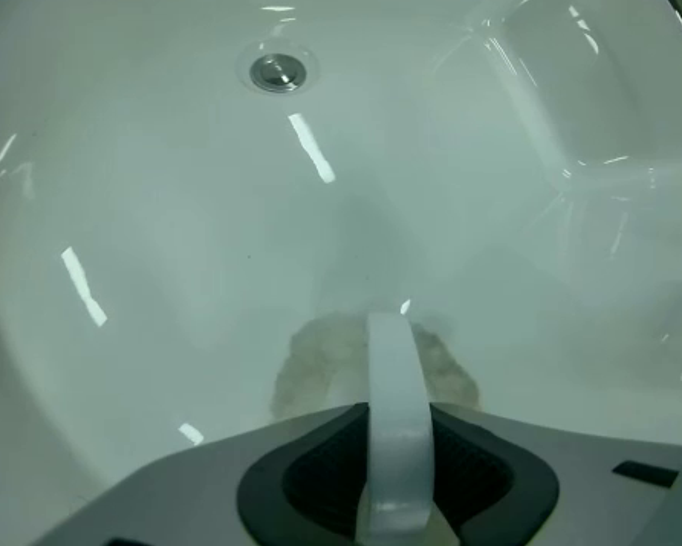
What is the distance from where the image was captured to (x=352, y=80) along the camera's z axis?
304mm

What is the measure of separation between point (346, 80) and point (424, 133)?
0.15m

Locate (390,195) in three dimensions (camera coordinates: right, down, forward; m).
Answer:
(0.066, -0.110, 0.311)

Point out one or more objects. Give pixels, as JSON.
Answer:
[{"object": "cloth", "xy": [309, 363]}, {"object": "drain", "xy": [276, 69]}]

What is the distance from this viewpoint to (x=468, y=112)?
1.184 ft

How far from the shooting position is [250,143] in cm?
26.8

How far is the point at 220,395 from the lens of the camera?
0.23 meters

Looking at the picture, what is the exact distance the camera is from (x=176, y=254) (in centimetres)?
24.2

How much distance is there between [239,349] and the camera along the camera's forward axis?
25.1cm

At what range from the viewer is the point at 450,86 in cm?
35.2

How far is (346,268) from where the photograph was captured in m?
0.29

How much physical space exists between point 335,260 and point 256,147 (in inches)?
6.75

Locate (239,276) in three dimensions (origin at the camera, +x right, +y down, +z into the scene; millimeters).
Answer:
(-114, 2, 258)

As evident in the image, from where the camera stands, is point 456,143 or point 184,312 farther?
point 456,143

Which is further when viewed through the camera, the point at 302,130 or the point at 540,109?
the point at 540,109

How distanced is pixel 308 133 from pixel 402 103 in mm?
172

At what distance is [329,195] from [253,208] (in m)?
0.09
